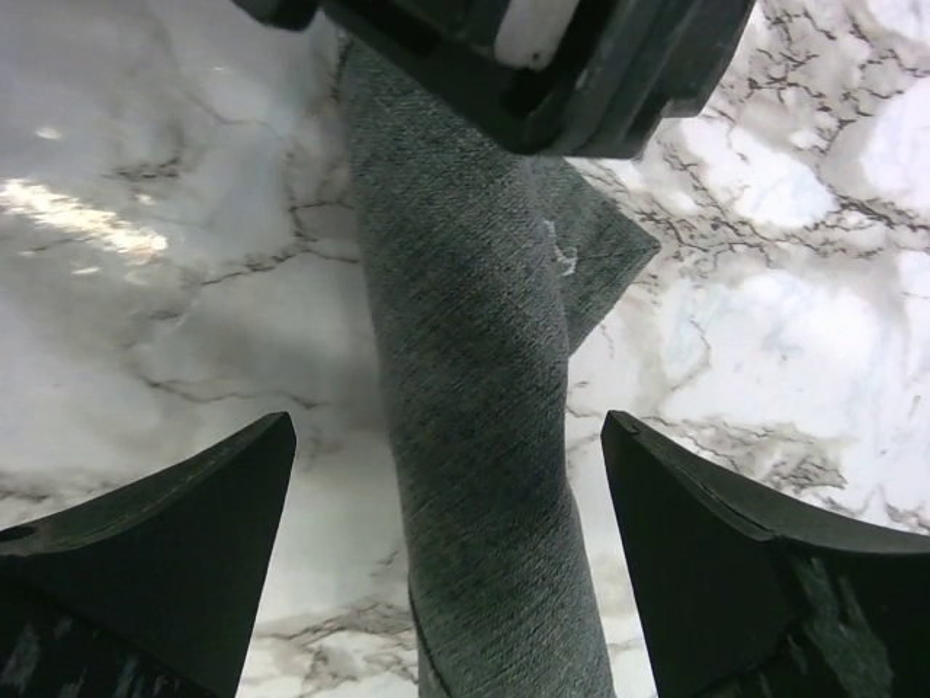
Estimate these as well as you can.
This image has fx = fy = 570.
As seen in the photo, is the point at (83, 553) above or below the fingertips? Below
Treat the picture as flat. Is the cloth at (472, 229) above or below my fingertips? Above
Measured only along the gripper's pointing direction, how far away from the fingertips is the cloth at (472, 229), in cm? About 2.8 cm
